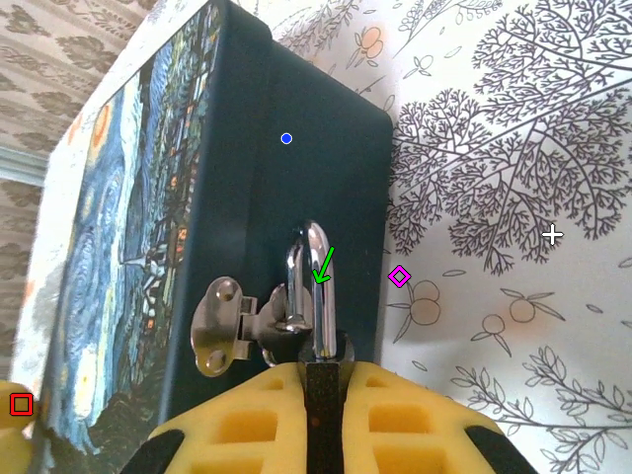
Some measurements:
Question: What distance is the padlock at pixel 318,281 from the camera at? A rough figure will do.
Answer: Around 84 millimeters.

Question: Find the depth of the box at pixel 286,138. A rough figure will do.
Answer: Around 107 millimeters.

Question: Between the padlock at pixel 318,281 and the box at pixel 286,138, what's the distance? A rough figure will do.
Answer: Around 44 millimeters.

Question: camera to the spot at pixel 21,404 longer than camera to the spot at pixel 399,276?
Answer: Yes.

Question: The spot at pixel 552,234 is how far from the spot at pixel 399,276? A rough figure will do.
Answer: Around 51 millimeters.

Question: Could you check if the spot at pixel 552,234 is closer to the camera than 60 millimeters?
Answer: No.

